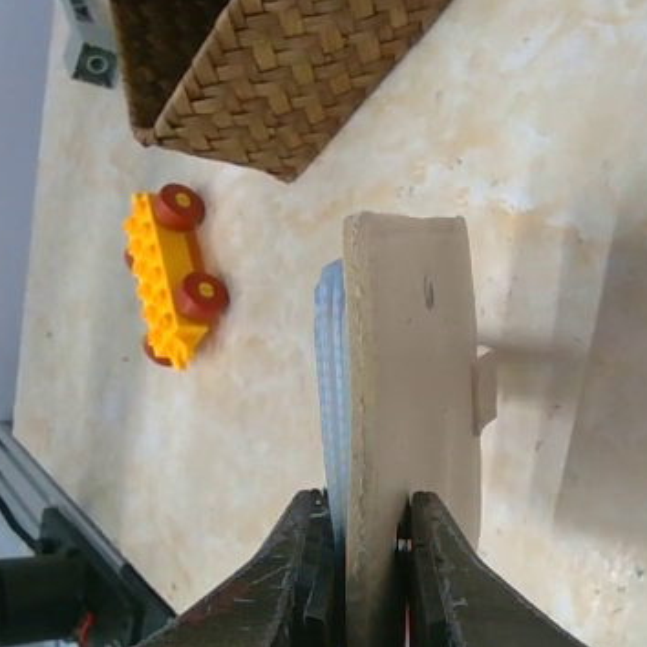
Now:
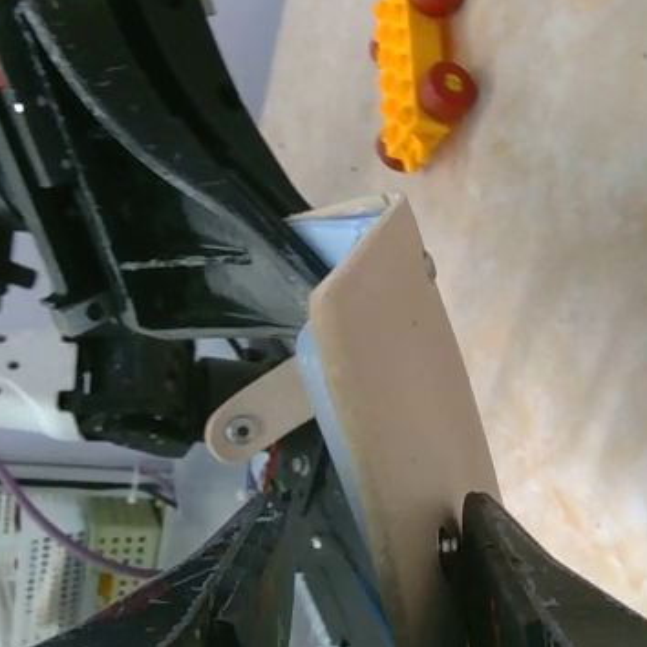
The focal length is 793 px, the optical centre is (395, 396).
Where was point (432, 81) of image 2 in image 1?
[186, 290]
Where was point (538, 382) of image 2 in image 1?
hidden
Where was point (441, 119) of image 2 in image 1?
[199, 322]
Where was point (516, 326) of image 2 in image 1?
hidden
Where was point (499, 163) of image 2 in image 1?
[257, 357]
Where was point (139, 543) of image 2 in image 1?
out of view
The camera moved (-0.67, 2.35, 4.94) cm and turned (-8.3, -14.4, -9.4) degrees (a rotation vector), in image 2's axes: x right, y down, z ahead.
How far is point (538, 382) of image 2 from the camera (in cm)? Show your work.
Same point in image 1: hidden, so can't triangulate
Depth by eye ≈ 32.4 cm
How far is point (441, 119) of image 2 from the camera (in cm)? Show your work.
Same point in image 1: (199, 322)
Lens distortion: small
Without the rotation = (199, 322) rotated by (8.3, 14.4, 9.4) degrees = (423, 192)
Disparity in y = 192 − 119 = 73 px
Pixels from centre = 192 − 396 = -204 px
Depth = (focal length × move down − pixels from centre × move ahead) ÷ disparity = (793 × 2.35 − (-204) × 4.94) ÷ 73 = (1863.55 − (-1007.76)) ÷ 73 = 2871.31 ÷ 73 = 39.3 cm
